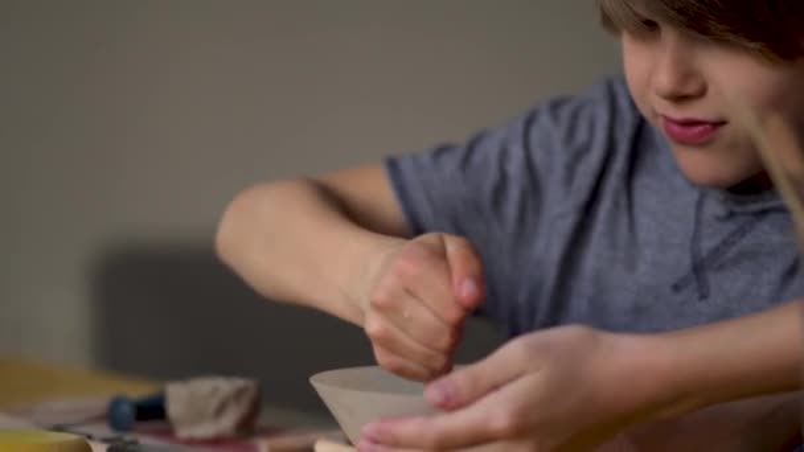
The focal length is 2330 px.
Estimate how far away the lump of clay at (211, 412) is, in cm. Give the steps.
Edge pixels: (165, 410), (260, 403)
Real size ≈ 6.8 cm
Apparent size = √((260 - 165)² + (410 - 403)²) = 95 px
Distance from the camera = focal length · real size / apparent size = 2330 · 6.8 / 95 = 166.8 cm
